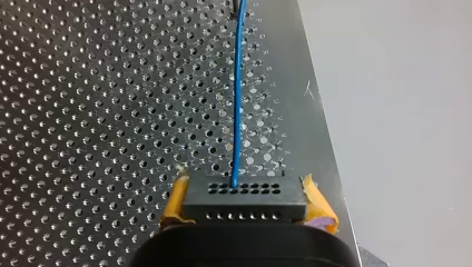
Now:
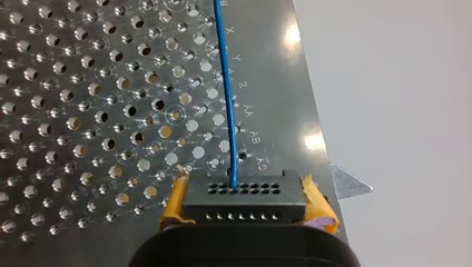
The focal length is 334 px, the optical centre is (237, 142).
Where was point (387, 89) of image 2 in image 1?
[399, 192]
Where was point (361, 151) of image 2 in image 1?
[380, 236]
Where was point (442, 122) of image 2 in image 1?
[442, 217]
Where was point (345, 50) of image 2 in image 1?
[366, 164]
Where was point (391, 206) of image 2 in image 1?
out of view
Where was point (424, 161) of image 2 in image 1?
[429, 246]
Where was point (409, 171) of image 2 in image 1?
[417, 253]
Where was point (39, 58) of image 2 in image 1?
[168, 168]
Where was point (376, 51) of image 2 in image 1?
[389, 165]
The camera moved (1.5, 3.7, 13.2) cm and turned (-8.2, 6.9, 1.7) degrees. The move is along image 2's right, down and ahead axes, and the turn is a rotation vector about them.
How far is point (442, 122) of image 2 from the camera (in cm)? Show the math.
Match in image 1: (442, 217)
Lens distortion: small
With the camera's turn undone = (442, 217) rotated by (8.2, -6.9, -1.7) degrees = (388, 160)
Parallax in x = 388 − 442 = -54 px
Pixels from centre = 388 − 237 = 151 px
Depth = (focal length × move right − pixels from centre × move ahead) / parallax = (334 × 1.5 − 151 × 13.2) / (-54) = (501 − 1993.2) / (-54) = -1492.2 / (-54) = 27.6 cm
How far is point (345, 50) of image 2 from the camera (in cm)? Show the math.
Match in image 1: (366, 164)
Lens distortion: small
With the camera's turn undone = (366, 164) rotated by (8.2, -6.9, -1.7) degrees = (322, 113)
Parallax in y = 113 − 50 = 63 px
Pixels from centre = 113 − 142 = -29 px
Depth = (focal length × move down − pixels from centre × move ahead) / parallax = (334 × 3.7 − (-29) × 13.2) / 63 = (1235.8 − (-382.8)) / 63 = 1618.6 / 63 = 25.7 cm
